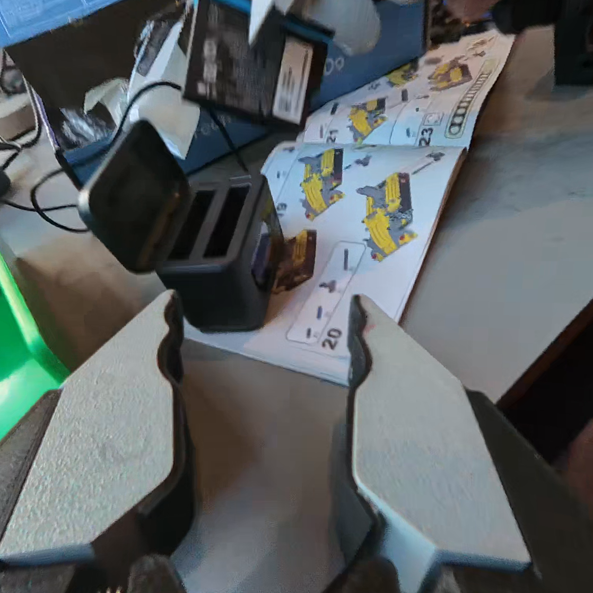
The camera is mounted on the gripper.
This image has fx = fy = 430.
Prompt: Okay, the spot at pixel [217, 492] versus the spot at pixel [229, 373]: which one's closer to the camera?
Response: the spot at pixel [217, 492]

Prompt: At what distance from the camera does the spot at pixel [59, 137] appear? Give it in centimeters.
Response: 33 cm

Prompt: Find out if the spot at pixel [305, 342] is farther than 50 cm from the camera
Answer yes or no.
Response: no

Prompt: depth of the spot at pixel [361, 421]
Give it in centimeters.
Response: 8 cm

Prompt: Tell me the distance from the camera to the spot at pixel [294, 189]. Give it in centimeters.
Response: 29 cm

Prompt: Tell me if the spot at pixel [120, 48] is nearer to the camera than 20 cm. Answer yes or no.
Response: no

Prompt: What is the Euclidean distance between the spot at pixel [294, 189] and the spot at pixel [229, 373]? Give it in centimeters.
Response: 14 cm

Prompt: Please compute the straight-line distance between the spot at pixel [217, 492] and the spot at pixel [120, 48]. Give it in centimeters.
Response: 31 cm

